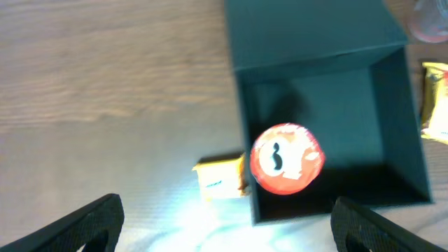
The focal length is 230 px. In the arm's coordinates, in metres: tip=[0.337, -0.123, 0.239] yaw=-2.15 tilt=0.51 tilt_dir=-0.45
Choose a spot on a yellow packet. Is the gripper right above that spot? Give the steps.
Yellow packet: pixel (435, 114)
Spot straight below the gripper: (236, 156)
Gap right in the picture ≈ 0.257 m
Gap up in the picture ≈ 0.062 m
Picture right, in the arm's axes = (cos(yaw), sin(yaw)) = (cos(-2.15), sin(-2.15)) = (-0.547, -0.837)
Picture up, in the arm's axes = (-sin(yaw), cos(yaw)) = (0.837, -0.547)
Move = gap right × picture right + gap up × picture up = 0.257 × (-0.547, -0.837) + 0.062 × (0.837, -0.547) = (-0.089, -0.249) m
New position = tip + move = (0.337, -0.123) + (-0.089, -0.249) = (0.248, -0.372) m
Distance to move = √((-0.089)² + (-0.249)²) = 0.264 m
Lined up (within 0.02 m)? 0.264 ≥ 0.02, so no
